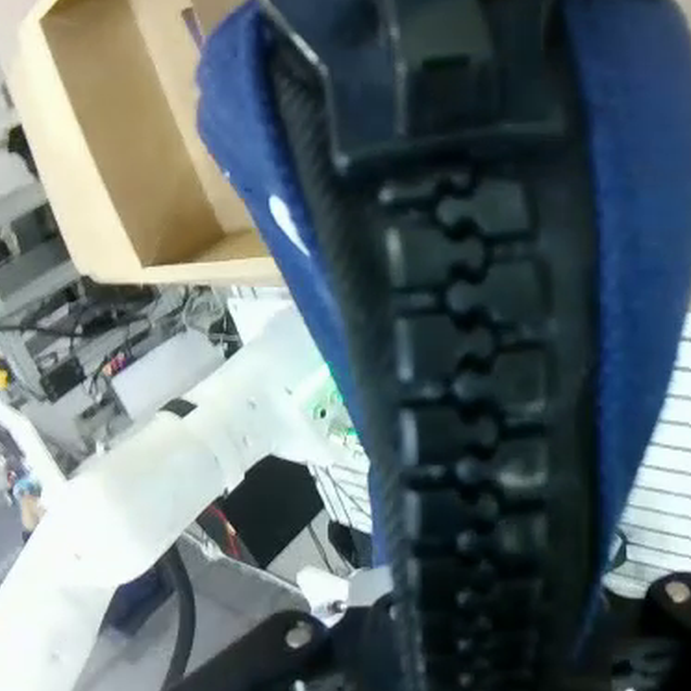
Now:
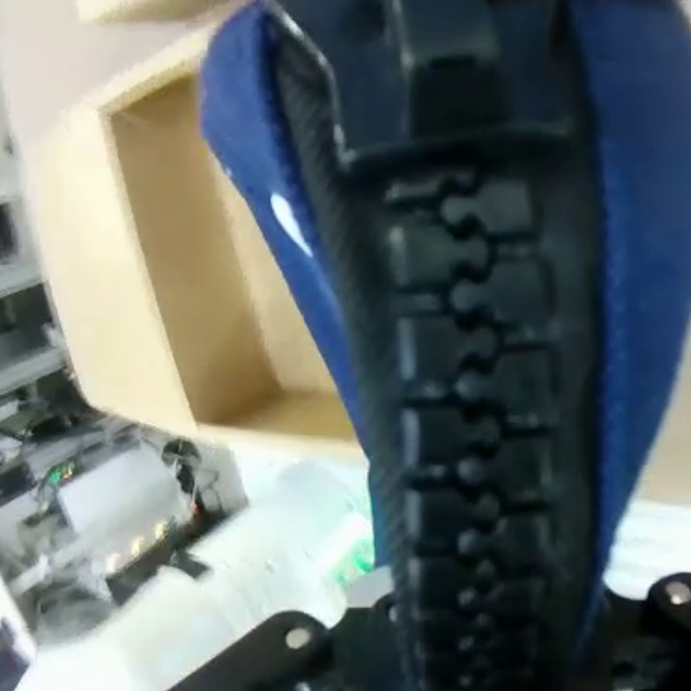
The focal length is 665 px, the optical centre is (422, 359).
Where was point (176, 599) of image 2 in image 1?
[163, 436]
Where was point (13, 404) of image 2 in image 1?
[65, 307]
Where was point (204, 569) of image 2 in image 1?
[192, 409]
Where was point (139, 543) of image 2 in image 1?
hidden
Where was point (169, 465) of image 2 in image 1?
[215, 346]
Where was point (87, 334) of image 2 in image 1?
[69, 212]
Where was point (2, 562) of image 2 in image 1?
[62, 456]
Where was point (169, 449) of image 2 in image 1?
[214, 329]
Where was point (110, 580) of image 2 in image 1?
hidden
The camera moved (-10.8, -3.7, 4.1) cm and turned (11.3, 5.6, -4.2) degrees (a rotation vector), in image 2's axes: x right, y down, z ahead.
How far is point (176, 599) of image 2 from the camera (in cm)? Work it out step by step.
Match in image 1: (163, 436)
Lens distortion: too large to triangulate
Estimated depth ≈ 55.1 cm
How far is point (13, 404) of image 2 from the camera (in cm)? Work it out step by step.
Match in image 1: (65, 307)
Lens distortion: too large to triangulate
Estimated depth ≈ 205.4 cm
